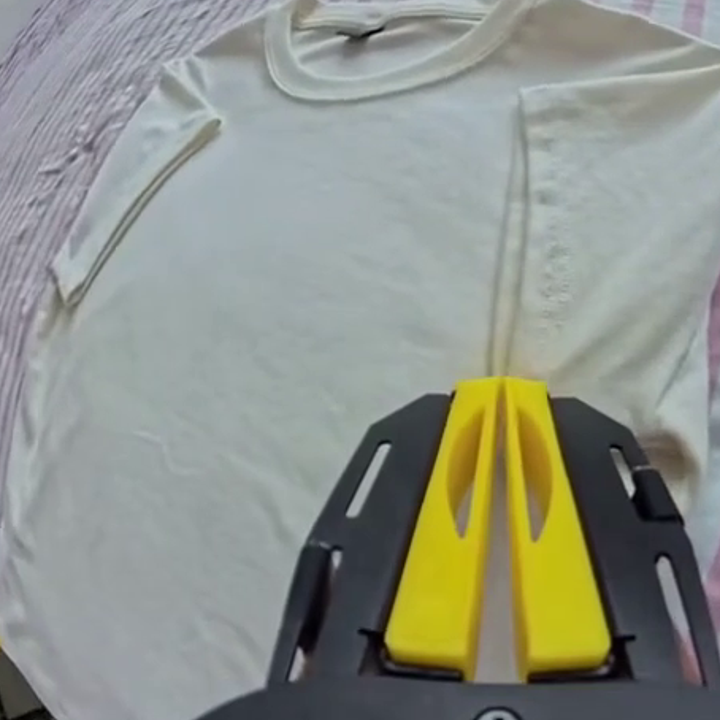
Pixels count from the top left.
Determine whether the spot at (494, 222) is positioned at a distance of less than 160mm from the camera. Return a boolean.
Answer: False
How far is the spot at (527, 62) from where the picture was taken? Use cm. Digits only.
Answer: 26.3
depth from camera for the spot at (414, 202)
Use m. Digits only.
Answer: 0.271
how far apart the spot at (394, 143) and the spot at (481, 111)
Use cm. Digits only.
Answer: 6.3
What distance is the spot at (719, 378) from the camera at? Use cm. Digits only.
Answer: 17.1
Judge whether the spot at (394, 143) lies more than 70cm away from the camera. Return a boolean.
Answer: False
